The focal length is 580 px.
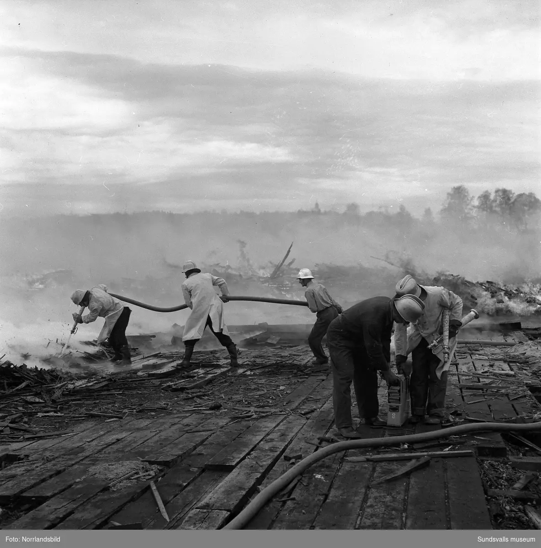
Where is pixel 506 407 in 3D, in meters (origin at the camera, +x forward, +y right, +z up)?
(7.00, 2.83, -1.59)

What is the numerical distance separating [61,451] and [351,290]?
718 inches

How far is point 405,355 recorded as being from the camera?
644cm

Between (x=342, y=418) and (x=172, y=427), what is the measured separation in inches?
77.2

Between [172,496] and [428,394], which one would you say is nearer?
[172,496]

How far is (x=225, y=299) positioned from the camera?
1150 centimetres

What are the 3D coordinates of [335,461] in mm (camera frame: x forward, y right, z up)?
(5004, 557, -1609)

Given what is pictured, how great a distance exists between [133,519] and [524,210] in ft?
78.0

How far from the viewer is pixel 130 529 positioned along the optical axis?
382cm

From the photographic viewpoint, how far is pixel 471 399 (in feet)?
24.3

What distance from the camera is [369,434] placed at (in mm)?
5930

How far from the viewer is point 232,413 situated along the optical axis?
724 centimetres

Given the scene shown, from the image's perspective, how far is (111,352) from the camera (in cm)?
1320

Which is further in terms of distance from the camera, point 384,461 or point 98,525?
point 384,461

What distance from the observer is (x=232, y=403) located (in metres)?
7.83

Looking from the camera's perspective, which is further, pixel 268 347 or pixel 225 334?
pixel 268 347

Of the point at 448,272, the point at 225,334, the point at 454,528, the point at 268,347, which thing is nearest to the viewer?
the point at 454,528

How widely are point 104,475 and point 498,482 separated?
127 inches

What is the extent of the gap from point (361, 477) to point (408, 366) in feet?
7.21

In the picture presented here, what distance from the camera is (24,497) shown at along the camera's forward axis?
4.54 metres

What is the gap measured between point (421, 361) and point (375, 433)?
106cm

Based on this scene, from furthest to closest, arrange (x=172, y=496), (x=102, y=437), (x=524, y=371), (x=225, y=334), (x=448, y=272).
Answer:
(x=448, y=272)
(x=225, y=334)
(x=524, y=371)
(x=102, y=437)
(x=172, y=496)

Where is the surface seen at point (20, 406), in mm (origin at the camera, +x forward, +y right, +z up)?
(8156, -3489, -1851)
